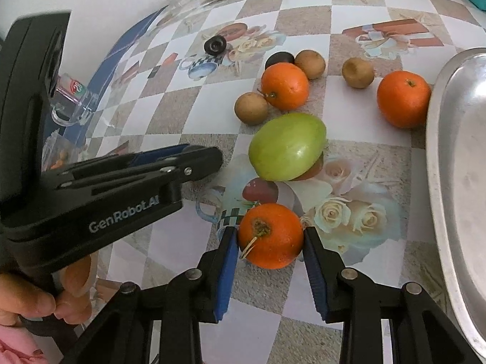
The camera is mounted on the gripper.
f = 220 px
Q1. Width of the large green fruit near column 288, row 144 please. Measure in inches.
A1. about 2.0 in

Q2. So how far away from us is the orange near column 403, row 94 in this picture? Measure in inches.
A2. about 4.2 in

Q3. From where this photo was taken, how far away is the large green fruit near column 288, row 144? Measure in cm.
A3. about 12.3 cm

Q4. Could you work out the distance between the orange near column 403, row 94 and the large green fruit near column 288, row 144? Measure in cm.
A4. about 7.9 cm

